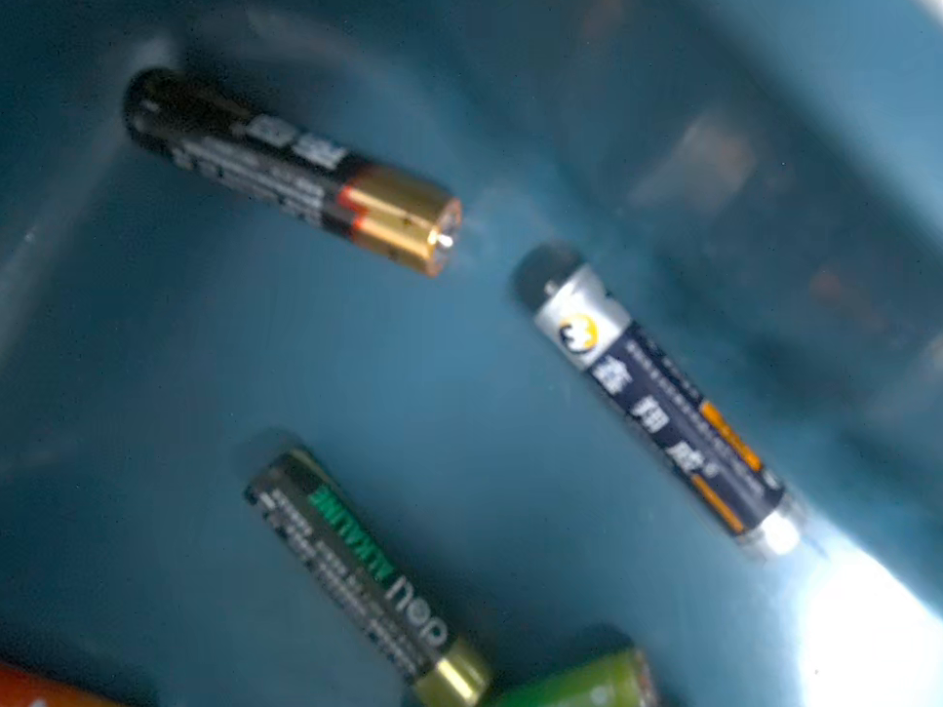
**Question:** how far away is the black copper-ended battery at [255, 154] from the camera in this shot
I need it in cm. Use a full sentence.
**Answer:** The range from the camera to the black copper-ended battery at [255, 154] is 8.6 cm.

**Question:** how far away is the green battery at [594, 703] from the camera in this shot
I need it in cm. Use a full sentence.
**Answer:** The range from the camera to the green battery at [594, 703] is 9.2 cm.

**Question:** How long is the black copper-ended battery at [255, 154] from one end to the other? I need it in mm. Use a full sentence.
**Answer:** Measured end to end, the black copper-ended battery at [255, 154] is approximately 47 mm.

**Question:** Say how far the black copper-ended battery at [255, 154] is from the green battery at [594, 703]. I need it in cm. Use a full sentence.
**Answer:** The actual distance between the black copper-ended battery at [255, 154] and the green battery at [594, 703] is close to 8.3 cm.

